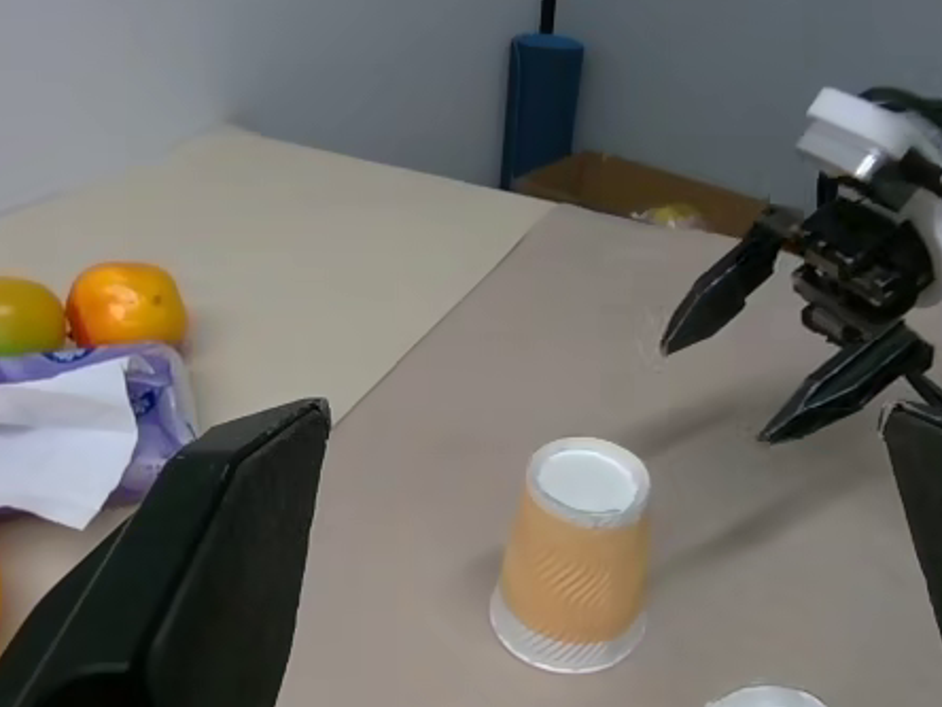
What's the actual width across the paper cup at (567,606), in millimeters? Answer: Looks like 58 mm.
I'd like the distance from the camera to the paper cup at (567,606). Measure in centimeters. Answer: That's 34.2 cm.
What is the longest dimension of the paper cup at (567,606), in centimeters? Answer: Somewhere around 9.9 cm.
